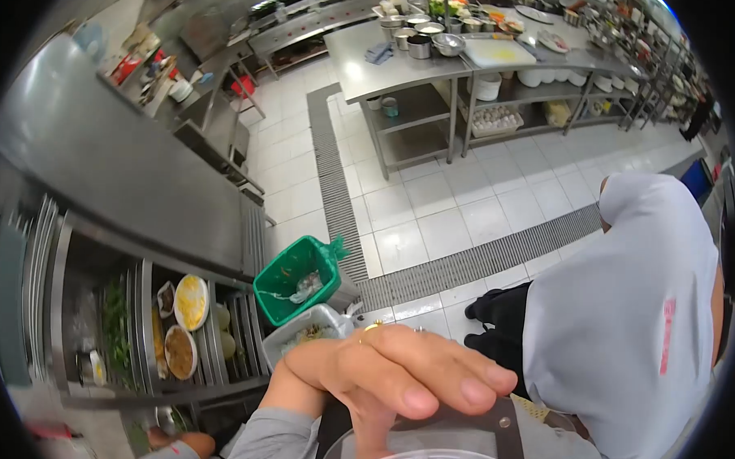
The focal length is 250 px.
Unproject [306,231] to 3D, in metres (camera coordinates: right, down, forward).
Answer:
(-0.440, 0.010, 1.780)

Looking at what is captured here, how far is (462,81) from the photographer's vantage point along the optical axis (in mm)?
1286

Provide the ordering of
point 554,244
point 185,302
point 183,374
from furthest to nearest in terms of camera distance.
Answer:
point 554,244 → point 185,302 → point 183,374

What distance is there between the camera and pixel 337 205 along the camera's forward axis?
181.4cm

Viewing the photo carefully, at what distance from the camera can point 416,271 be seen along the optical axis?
1525 millimetres

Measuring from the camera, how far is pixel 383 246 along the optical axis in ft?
5.350

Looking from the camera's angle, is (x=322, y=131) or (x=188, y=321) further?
(x=322, y=131)

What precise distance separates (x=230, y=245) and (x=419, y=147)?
141.9 cm

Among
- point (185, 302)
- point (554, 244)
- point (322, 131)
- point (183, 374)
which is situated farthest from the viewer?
point (322, 131)

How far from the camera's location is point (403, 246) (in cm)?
162.1

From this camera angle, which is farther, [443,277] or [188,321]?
[443,277]

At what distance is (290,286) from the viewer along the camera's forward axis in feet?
4.298

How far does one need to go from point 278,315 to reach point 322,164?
51.25 inches

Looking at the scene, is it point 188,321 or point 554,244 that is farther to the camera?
point 554,244

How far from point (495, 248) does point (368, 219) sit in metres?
0.887

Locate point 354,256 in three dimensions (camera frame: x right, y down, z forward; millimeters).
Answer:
(-84, 180, 1661)

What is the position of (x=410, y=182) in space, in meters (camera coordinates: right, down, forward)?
(0.302, -0.331, 1.735)

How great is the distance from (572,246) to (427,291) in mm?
1131

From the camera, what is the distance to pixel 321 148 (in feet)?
6.703

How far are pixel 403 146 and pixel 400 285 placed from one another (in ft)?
3.237

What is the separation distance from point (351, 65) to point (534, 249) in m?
2.519

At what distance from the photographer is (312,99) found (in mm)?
2283

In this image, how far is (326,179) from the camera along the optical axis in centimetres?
191.3
